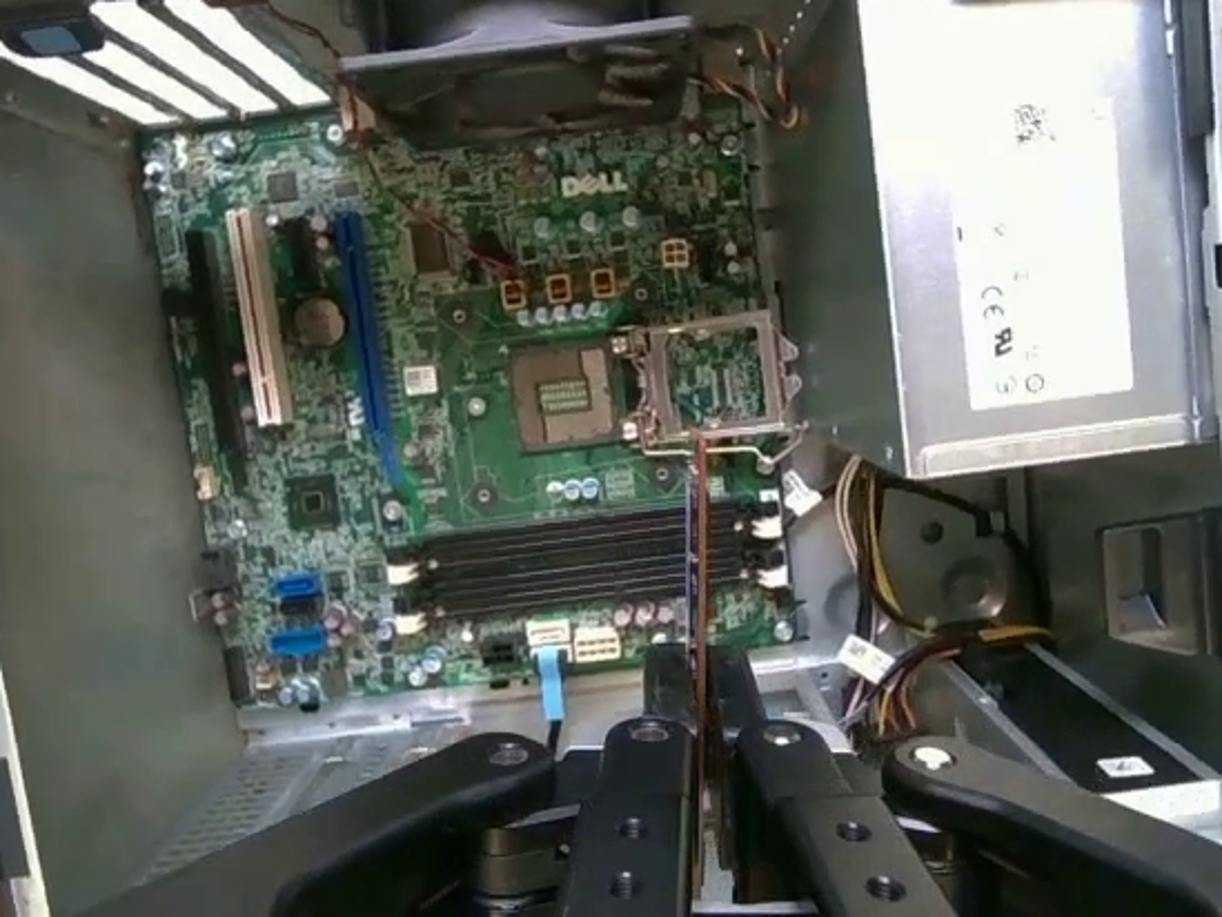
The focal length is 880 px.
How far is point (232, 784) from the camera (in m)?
0.358
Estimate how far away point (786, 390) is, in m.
0.340
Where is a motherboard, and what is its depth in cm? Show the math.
Position in the image: (461, 357)
Opposite edges: (187, 425), (791, 358)
Size in pixels = √((791 - 187)² + (425 - 358)²) = 608 px
Physical size ≈ 25.0 cm
Depth = focal length × physical size / size in pixels = 880 × 25.0 / 608 = 36.2 cm
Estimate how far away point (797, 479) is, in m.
0.379
